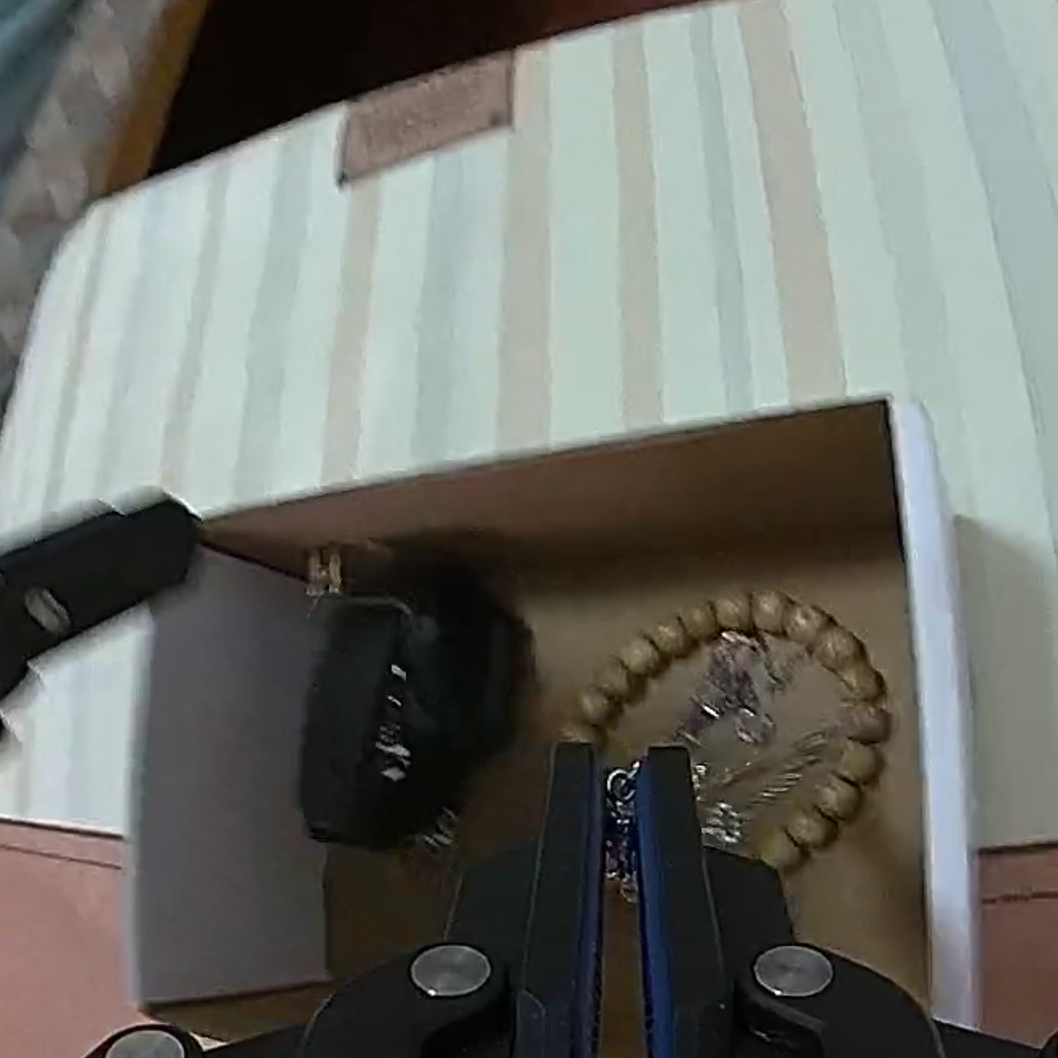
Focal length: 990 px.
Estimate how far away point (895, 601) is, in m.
0.22
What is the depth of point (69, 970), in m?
0.29
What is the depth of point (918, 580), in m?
0.15
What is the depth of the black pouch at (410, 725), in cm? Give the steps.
True span ≈ 6.8 cm
Edges: (396, 845), (429, 564)
Span in pixels = sqrt((429 - 396)^2 + (845 - 564)^2) = 283 px
Distance = focal length * true span / span in pixels = 990 * 6.8 / 283 = 23.8 cm
